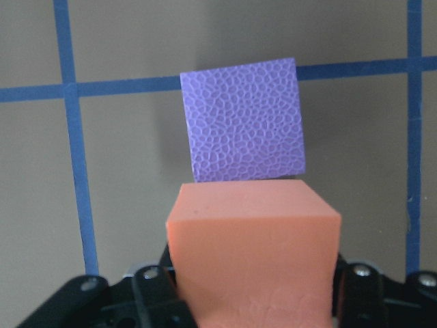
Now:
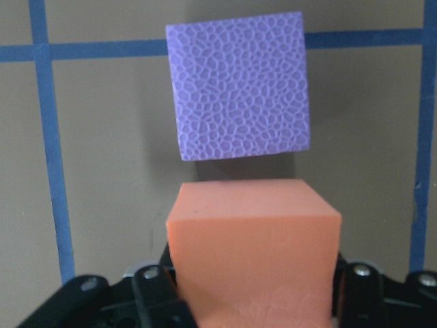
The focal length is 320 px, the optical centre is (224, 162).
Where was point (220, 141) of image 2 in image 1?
[228, 167]
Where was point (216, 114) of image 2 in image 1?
[224, 145]
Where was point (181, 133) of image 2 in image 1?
[195, 162]
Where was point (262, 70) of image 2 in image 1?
[262, 108]
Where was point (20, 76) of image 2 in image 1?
[51, 111]
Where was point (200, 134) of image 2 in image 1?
[211, 163]
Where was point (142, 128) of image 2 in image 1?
[158, 154]
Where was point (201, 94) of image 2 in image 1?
[211, 129]
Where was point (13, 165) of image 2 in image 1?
[45, 189]
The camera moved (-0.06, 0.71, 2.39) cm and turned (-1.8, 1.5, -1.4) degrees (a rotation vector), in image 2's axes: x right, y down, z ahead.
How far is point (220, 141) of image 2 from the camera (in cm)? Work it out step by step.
Same point in image 1: (228, 167)
Lens distortion: small
Without the rotation = (228, 167) rotated by (1.8, -1.5, 1.4) degrees = (220, 157)
Shift in y = 157 - 141 = 16 px
Pixels from centre = 157 - 162 = -5 px
Depth = (focal length × move down - pixels from centre × move ahead) / shift = (320 × 0.71 - (-5) × 2.39) / 16 = (227.2 - (-11.95)) / 16 = 239.15 / 16 = 14.9 cm
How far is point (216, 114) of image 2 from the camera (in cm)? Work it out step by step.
Same point in image 1: (224, 145)
Lens distortion: small
Without the rotation = (224, 145) rotated by (1.8, -1.5, 1.4) degrees = (216, 135)
Shift in y = 135 - 114 = 21 px
Pixels from centre = 135 - 162 = -27 px
Depth = (focal length × move down - pixels from centre × move ahead) / shift = (320 × 0.71 - (-27) × 2.39) / 21 = (227.2 - (-64.53)) / 21 = 291.73 / 21 = 13.9 cm
